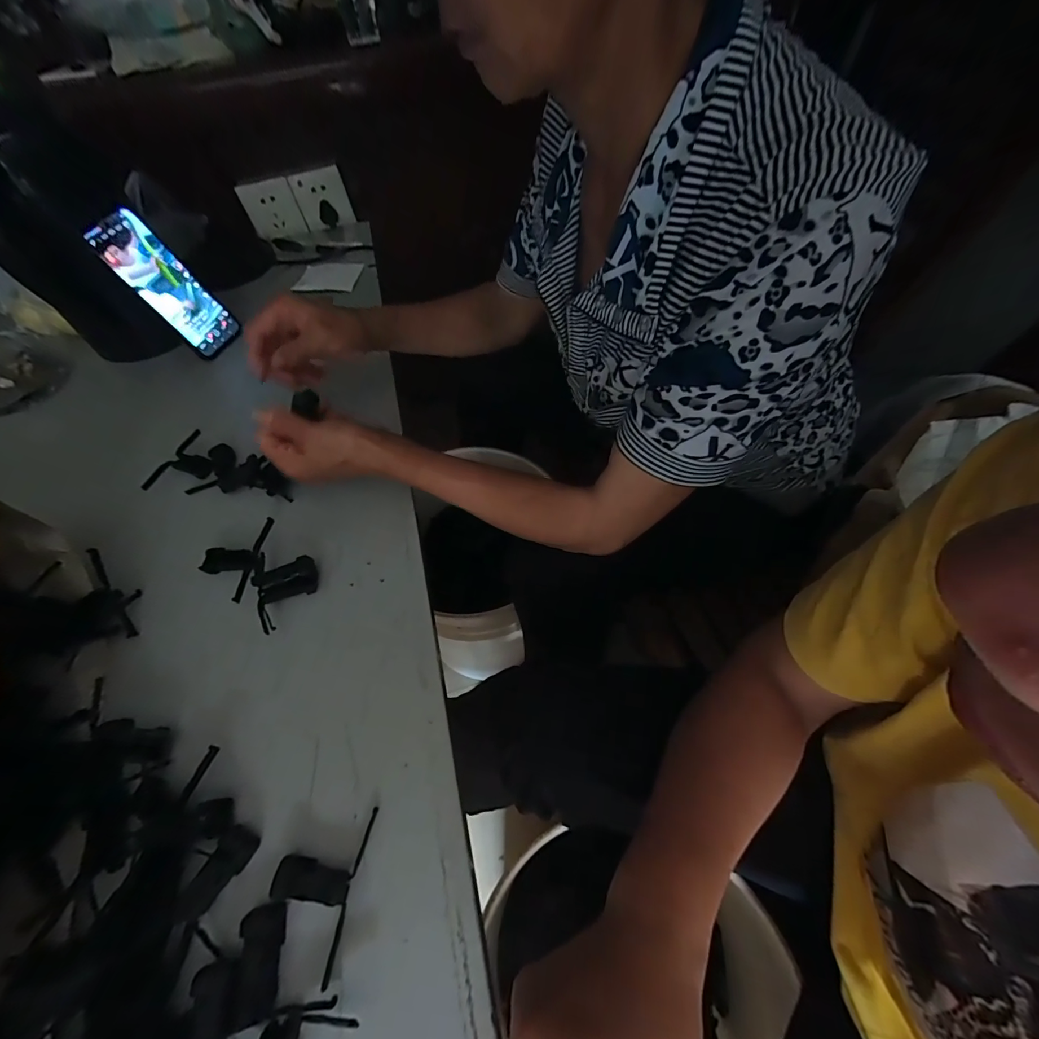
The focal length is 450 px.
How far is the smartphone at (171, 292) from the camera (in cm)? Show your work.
Opposite edges: (102, 219), (225, 348)
Actual span parallel to the image plane ≈ 21.7 cm
Apparent span = sqrt((225 - 102)^2 + (348 - 219)^2) = 178 px
Distance from the camera = focal length * actual span / apparent span = 450 * 21.7 / 178 = 54.9 cm
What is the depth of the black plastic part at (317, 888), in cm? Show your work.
Opposite edges: (376, 805), (321, 993)
Actual span parallel to the image plane ≈ 11.9 cm
Apparent span = sqrt((376 - 321)^2 + (993 - 805)^2) = 196 px
Distance from the camera = focal length * actual span / apparent span = 450 * 11.9 / 196 = 27.3 cm
